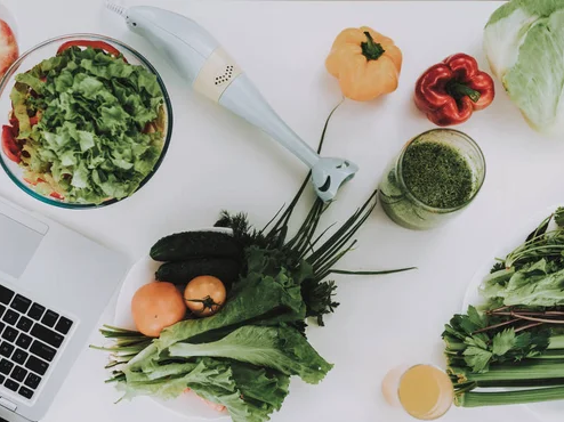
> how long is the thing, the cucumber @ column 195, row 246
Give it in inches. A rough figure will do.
4 in
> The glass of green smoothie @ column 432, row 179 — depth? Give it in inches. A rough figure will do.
42 in
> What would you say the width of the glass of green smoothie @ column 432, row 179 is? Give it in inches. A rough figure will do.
4 in
